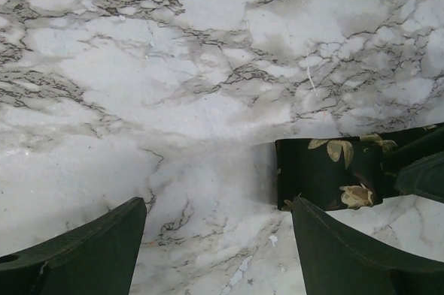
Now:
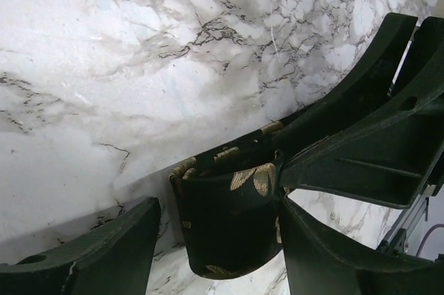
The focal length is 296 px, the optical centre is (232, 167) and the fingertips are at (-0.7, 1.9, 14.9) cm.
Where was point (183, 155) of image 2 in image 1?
[209, 165]
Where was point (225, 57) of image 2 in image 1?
[254, 92]
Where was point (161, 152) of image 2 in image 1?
[189, 160]
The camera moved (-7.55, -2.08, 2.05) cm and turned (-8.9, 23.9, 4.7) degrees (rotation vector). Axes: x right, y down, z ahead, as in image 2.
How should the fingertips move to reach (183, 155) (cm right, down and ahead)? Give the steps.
In image 1: (209, 165)
Lens distortion: small
With the camera's turn undone = (209, 165) rotated by (8.9, -23.9, -4.7) degrees = (69, 122)
Shift in x = 69 − 183 = -114 px
Pixels from centre = 69 − 232 = -163 px
Depth = (focal length × move right − pixels from centre × move ahead) ÷ shift = (296 × (-7.55) − (-163) × 2.05) ÷ (-114) = (-2234.8 − (-334.15)) ÷ (-114) = -1900.65 ÷ (-114) = 16.7 cm
Right of the camera = (x − centre x) × depth ÷ focal length = (183 − 232) × 16.7 ÷ 296 = -2.8 cm
Down from the camera = (y − centre y) × depth ÷ focal length = (155 − 167) × 16.7 ÷ 296 = -0.7 cm
Offset = (right, down, depth) − fingertips = (-2.8, -0.7, 16.7) − (-0.7, 1.9, 14.9) = (-2.1, -2.6, 1.8) cm
If I closed now, would that point be between the fingertips? no
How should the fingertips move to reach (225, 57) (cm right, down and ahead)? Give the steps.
In image 1: (254, 92)
Lens distortion: small
With the camera's turn undone = (254, 92) rotated by (8.9, -23.9, -4.7) degrees = (114, 37)
Shift in x = 114 − 225 = -111 px
Pixels from centre = 114 − 232 = -118 px
Depth = (focal length × move right − pixels from centre × move ahead) ÷ shift = (296 × (-7.55) − (-118) × 2.05) ÷ (-111) = (-2234.8 − (-241.9)) ÷ (-111) = -1992.9 ÷ (-111) = 18.0 cm
Right of the camera = (x − centre x) × depth ÷ focal length = (225 − 232) × 18.0 ÷ 296 = -0.4 cm
Down from the camera = (y − centre y) × depth ÷ focal length = (57 − 167) × 18.0 ÷ 296 = -6.7 cm
Offset = (right, down, depth) − fingertips = (-0.4, -6.7, 18.0) − (-0.7, 1.9, 14.9) = (0.3, -8.6, 3.1) cm
If I closed now, would that point be between the fingertips? no
